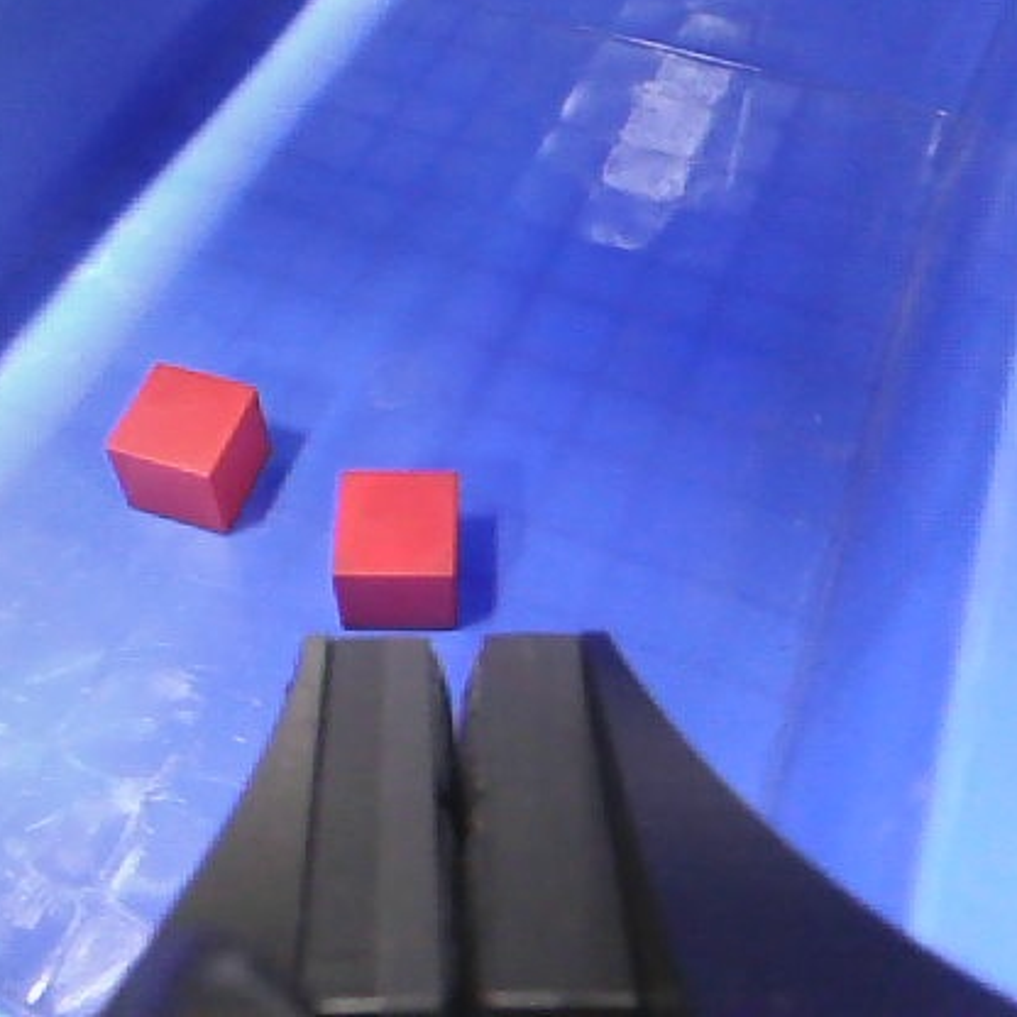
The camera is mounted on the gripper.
Prompt: How distant is the large blue bin at pixel [683, 191] from the red cube at pixel [189, 448] in centimeters? Answer in a sentence.
Response: I'd say 23.8 cm.

Prompt: From where this photo was taken, how far away is the red cube at pixel [189, 448] in centimeters? Answer in a sentence.
Response: I'd estimate 37.1 cm.

Prompt: open gripper how much for the red cube at pixel [189, 448] in centimeters? Tell me briefly.
Response: Probably around 4.8 cm.

